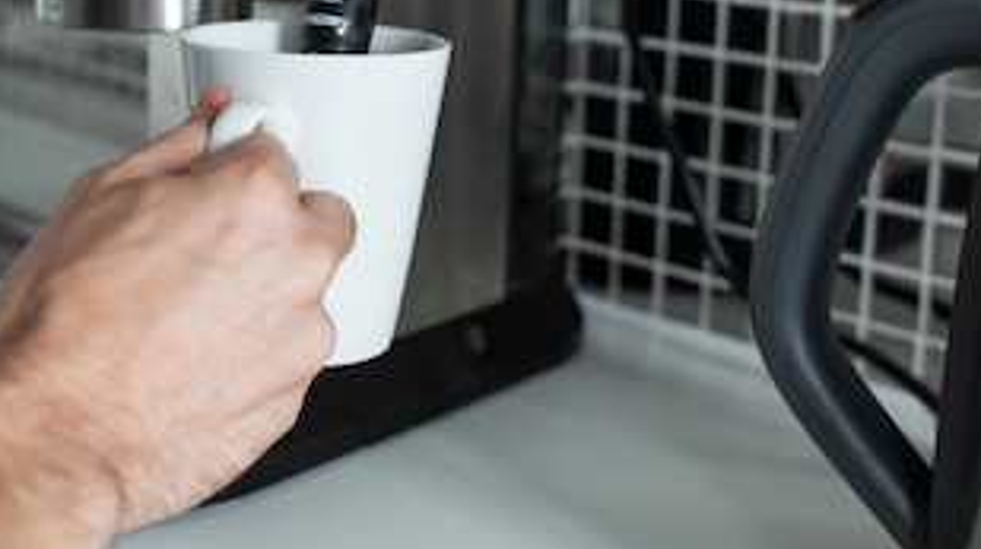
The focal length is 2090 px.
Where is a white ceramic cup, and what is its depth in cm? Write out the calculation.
Pixel: (338, 144)
Edge pixels: (284, 23), (392, 341)
Size in the image = √((392 − 284)² + (341 − 23)²) = 336 px
Physical size ≈ 9.5 cm
Distance = focal length × physical size ÷ size in the image = 2090 × 9.5 ÷ 336 = 59.1 cm
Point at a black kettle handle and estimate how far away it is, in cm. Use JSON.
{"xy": [833, 191], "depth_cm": 61.1}
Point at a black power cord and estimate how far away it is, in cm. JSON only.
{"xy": [687, 169], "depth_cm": 85.6}
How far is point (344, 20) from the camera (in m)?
0.637
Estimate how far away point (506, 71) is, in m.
0.822
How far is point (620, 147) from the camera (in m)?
0.901
